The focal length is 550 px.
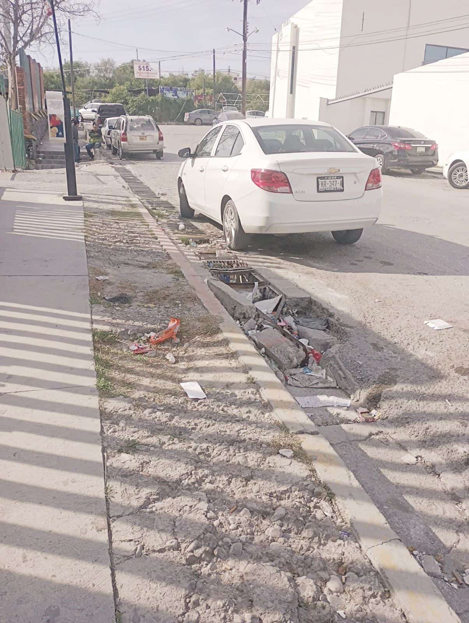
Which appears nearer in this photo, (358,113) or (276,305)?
(276,305)

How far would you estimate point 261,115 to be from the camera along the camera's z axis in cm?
5206

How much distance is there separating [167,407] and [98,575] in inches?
54.5

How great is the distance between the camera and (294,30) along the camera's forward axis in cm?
4188

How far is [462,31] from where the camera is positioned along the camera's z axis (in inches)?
1351

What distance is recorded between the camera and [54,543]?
90.5 inches

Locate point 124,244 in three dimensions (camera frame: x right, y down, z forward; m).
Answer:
(-1.50, -0.91, 7.54)

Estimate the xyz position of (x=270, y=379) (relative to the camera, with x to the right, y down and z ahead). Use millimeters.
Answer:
(247, 468, 3779)

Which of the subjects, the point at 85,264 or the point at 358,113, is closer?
the point at 85,264

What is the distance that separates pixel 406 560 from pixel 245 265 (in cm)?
490

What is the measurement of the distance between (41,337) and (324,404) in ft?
7.20

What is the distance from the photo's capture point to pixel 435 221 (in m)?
10.5

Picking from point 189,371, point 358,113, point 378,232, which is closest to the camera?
point 189,371

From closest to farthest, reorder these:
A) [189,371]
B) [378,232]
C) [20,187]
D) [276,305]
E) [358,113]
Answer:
1. [189,371]
2. [276,305]
3. [378,232]
4. [20,187]
5. [358,113]

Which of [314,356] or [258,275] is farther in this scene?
[258,275]

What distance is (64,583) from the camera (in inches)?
83.0

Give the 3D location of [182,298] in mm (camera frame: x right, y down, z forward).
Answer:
(-513, -132, 5406)

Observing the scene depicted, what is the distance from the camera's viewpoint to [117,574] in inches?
85.7

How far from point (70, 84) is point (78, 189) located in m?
72.8

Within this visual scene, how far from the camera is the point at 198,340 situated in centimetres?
443

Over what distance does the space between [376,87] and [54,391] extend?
107ft

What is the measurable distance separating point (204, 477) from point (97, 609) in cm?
93

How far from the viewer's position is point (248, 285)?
6289 mm
